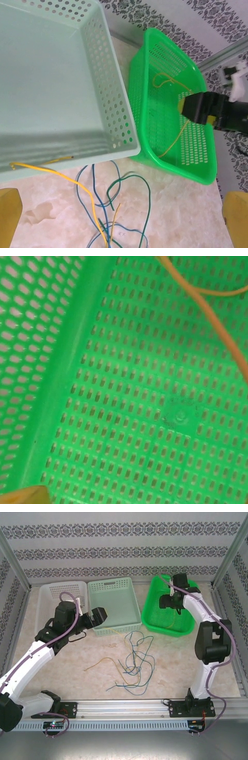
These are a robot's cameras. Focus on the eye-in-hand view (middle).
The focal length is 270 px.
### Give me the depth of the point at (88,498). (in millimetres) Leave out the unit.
195

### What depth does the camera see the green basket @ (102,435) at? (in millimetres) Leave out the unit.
199

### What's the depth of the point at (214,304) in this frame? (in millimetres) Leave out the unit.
199

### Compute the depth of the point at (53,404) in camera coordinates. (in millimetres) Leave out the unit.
204

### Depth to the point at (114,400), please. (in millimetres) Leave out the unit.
201

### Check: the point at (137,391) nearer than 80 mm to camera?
no

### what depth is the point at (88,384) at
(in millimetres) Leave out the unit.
206

